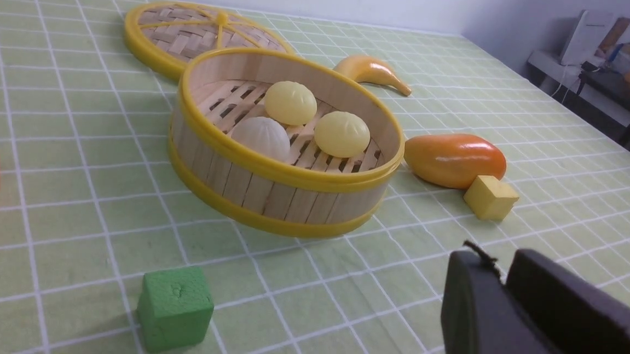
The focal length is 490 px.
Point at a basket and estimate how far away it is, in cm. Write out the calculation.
Location: (309, 197)
Opposite edges: (177, 104), (387, 185)
Size in pixels = sqrt((387 - 177)**2 + (185 - 104)**2) = 225 px
True size ~ 19.0 cm
Depth = focal length * true size / size in pixels = 490 * 19.0 / 225 = 41.4 cm
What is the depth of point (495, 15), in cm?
127.6
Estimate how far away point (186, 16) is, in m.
0.63
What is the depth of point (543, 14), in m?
1.41
